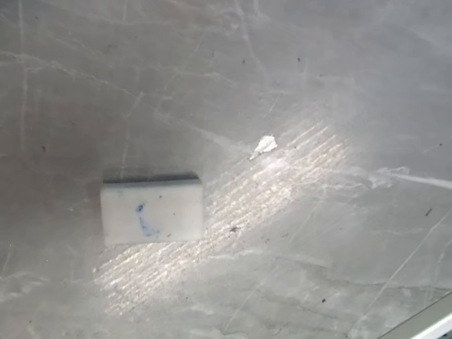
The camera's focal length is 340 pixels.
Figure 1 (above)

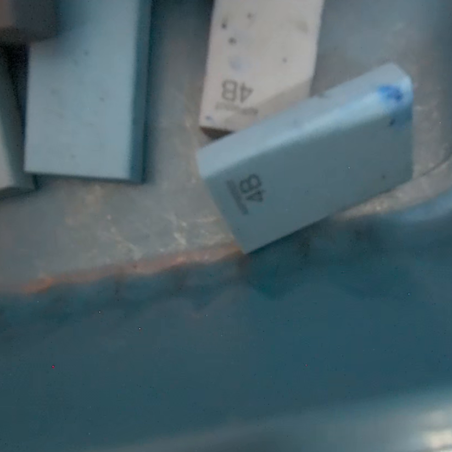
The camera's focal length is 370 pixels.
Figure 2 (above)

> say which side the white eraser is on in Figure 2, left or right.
Right.
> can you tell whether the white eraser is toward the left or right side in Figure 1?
Left.
